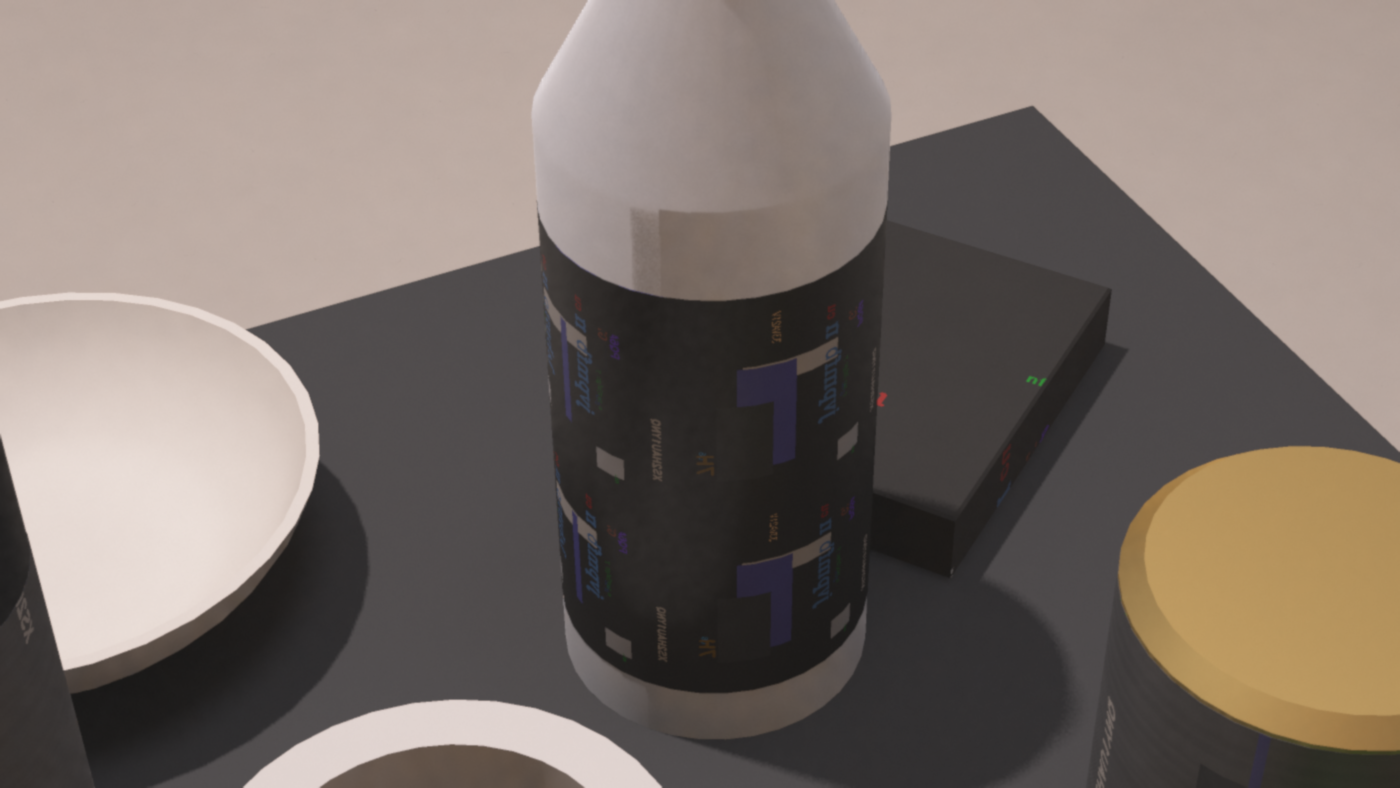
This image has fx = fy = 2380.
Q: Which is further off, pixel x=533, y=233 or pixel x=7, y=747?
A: pixel x=533, y=233
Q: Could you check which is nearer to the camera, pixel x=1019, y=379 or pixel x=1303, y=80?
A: pixel x=1019, y=379
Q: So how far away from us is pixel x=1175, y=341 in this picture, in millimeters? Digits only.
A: 634
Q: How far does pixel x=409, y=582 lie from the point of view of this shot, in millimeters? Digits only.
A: 567
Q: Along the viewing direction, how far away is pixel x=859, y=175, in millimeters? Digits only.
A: 447
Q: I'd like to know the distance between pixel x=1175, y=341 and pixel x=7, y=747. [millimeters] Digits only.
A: 342
